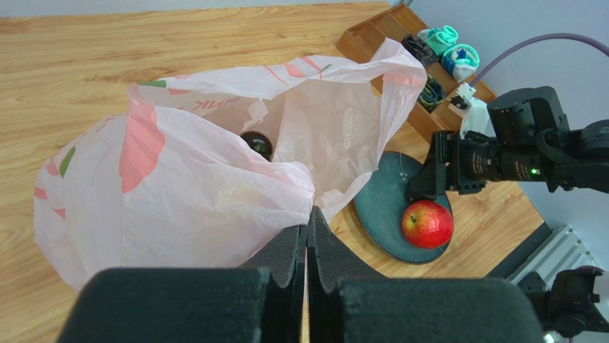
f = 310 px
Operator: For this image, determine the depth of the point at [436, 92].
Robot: about 67.6 cm
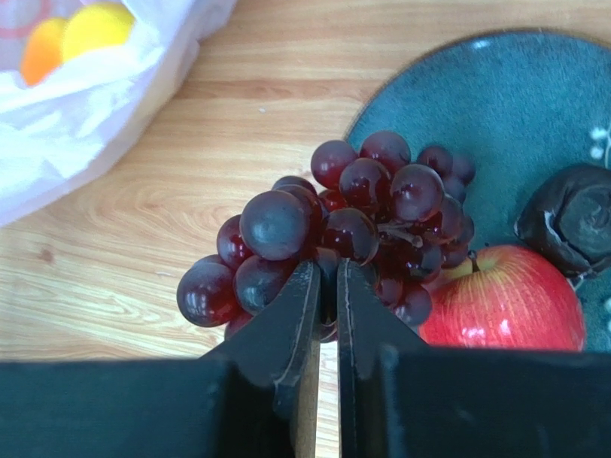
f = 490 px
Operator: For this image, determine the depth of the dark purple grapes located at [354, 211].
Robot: about 15.9 cm
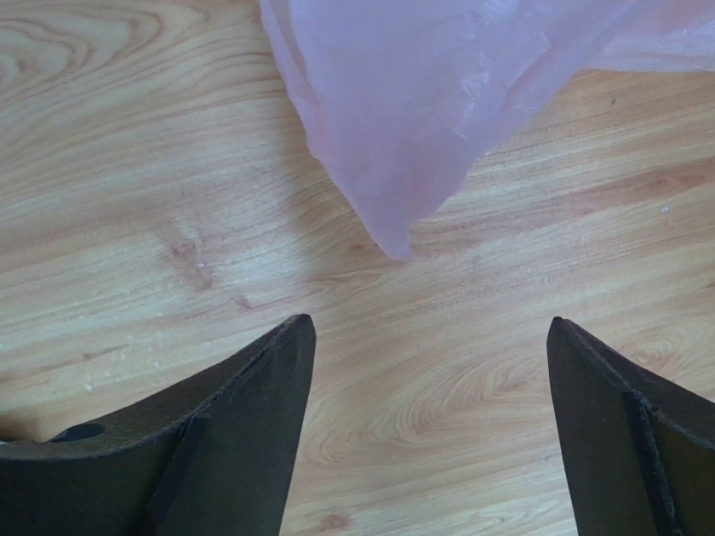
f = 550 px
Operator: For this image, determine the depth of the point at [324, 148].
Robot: about 24.1 cm
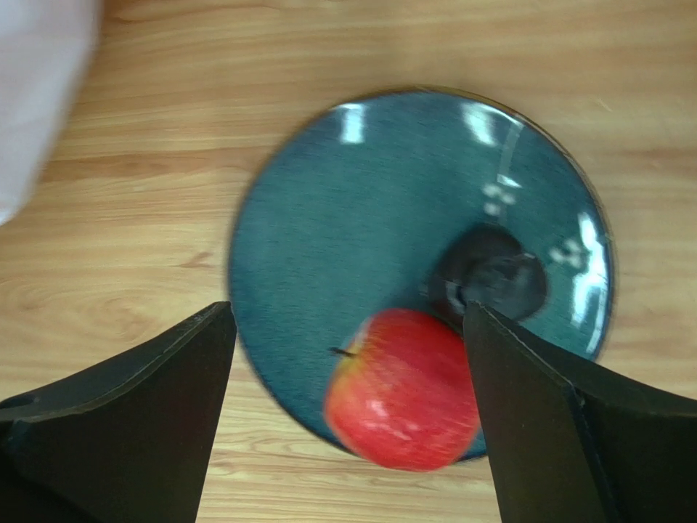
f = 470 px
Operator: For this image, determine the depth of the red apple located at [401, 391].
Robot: about 21.2 cm
